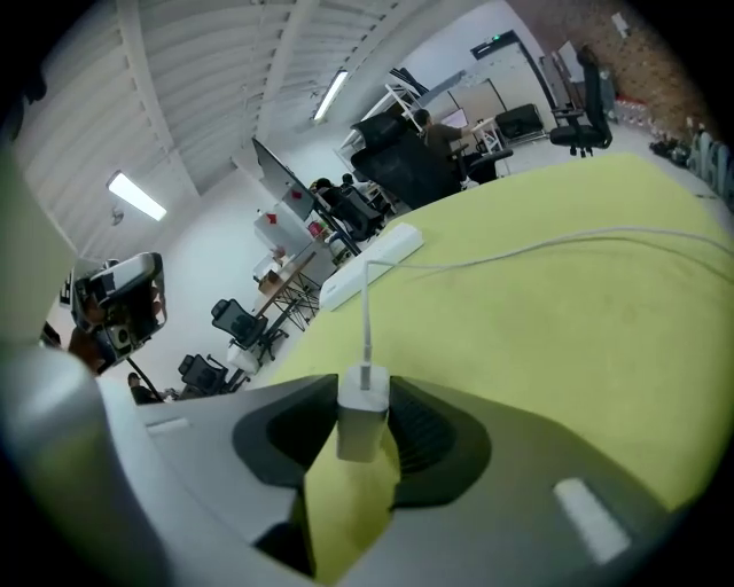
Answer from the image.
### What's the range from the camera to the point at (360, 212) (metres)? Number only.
1.803

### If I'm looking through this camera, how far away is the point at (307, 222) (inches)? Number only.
113.5

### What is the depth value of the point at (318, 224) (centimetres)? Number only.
263.4

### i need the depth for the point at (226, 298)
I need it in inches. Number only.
95.1

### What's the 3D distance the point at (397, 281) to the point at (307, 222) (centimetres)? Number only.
307.1

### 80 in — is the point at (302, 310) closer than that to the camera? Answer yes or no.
no

